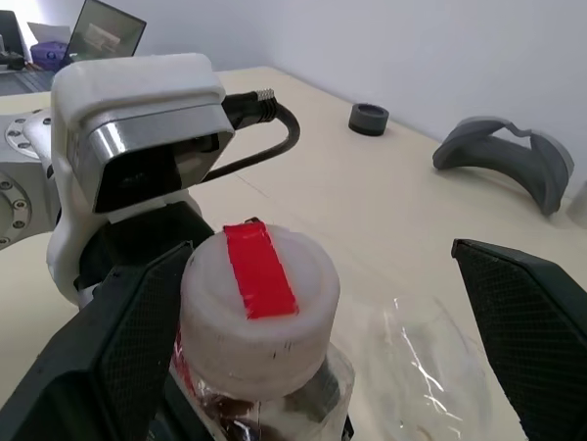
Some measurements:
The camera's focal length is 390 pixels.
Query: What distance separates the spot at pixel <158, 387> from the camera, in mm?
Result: 75 millimeters
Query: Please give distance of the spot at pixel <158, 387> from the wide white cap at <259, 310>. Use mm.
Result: 25 millimeters
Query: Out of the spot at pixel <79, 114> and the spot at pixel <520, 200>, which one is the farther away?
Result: The spot at pixel <520, 200>
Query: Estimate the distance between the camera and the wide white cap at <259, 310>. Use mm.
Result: 84 millimeters
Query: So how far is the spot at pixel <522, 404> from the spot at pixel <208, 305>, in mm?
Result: 66 millimeters
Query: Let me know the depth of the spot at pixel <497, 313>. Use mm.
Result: 84 millimeters
